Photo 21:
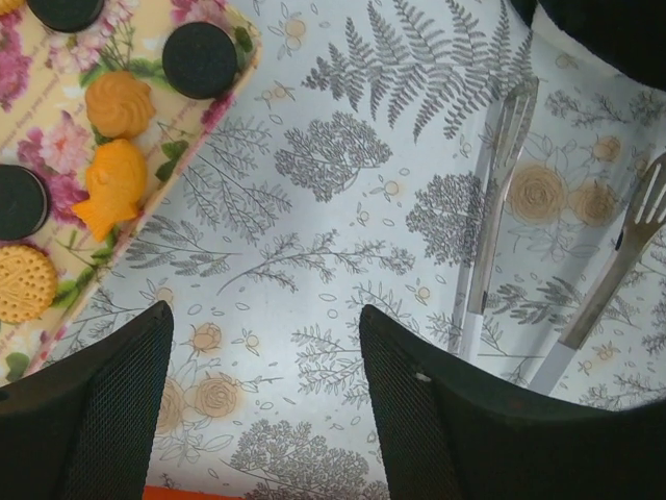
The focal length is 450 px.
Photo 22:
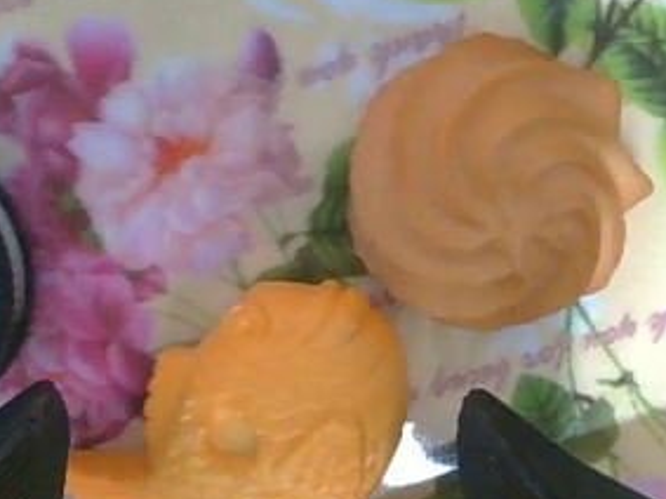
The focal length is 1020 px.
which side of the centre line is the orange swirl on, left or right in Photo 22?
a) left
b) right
b
